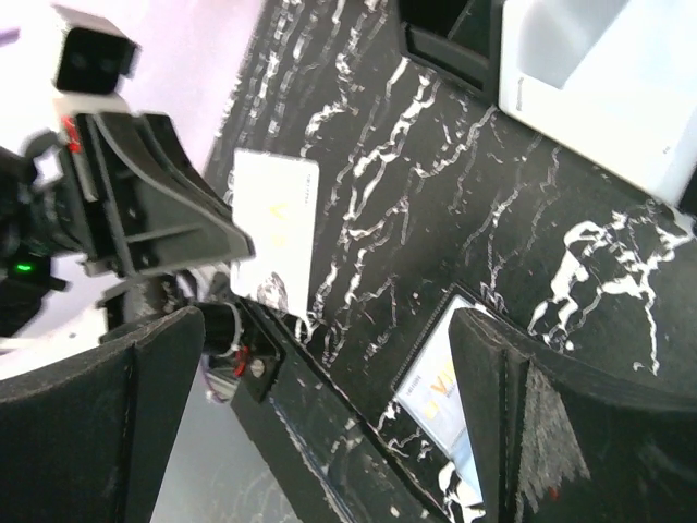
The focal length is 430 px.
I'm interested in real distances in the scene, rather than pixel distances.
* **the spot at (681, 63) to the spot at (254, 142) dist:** 468mm.
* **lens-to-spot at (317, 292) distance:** 430mm.
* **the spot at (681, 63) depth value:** 230mm.
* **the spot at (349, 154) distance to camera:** 428mm.
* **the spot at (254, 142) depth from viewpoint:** 577mm.
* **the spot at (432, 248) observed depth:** 335mm.
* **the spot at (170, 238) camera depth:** 258mm.
